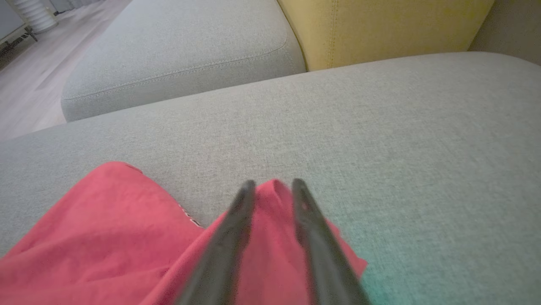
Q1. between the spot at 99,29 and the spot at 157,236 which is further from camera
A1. the spot at 99,29

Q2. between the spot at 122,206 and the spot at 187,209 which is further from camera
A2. the spot at 187,209

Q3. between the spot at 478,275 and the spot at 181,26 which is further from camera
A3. the spot at 181,26

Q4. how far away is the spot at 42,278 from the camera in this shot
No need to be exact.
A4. 10 cm

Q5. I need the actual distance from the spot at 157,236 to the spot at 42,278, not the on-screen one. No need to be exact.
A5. 6 cm

